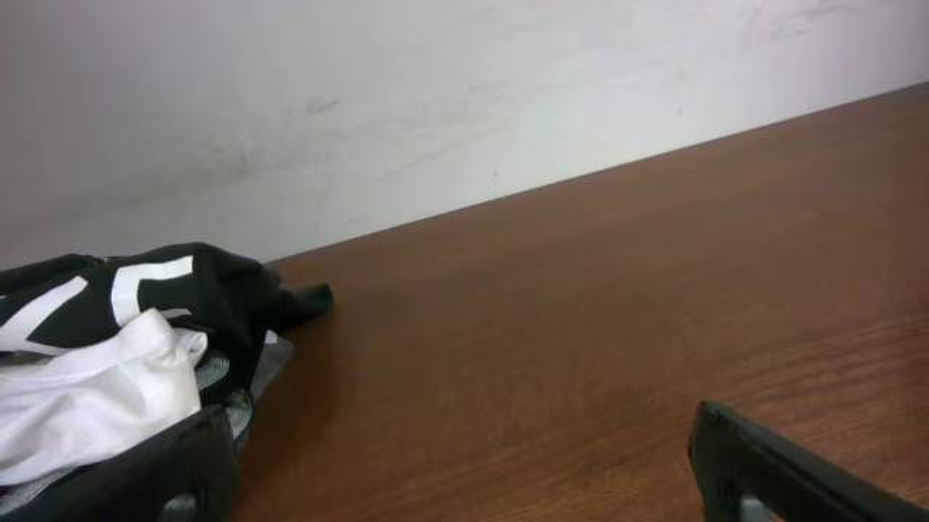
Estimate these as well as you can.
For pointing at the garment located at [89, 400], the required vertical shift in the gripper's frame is down.
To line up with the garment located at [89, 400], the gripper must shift left.
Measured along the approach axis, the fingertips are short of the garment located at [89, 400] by 0.113 m.
